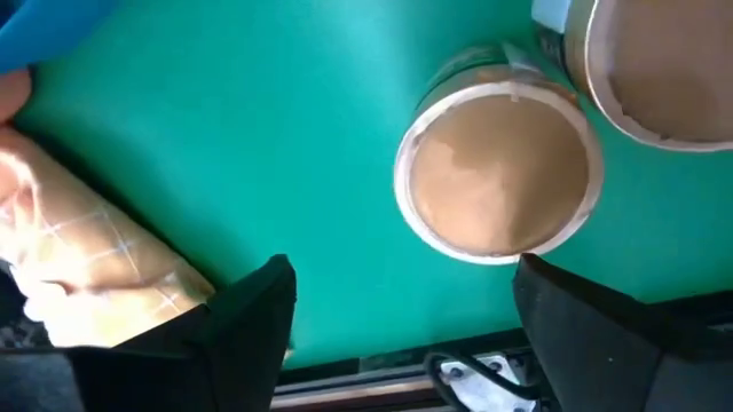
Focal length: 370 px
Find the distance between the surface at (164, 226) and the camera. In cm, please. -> 31.6 centimeters
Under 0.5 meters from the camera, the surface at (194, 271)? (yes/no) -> yes
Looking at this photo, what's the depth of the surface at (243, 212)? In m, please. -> 0.288 meters
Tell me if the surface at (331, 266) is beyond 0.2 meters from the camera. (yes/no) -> yes
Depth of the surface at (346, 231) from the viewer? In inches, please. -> 10.9 inches
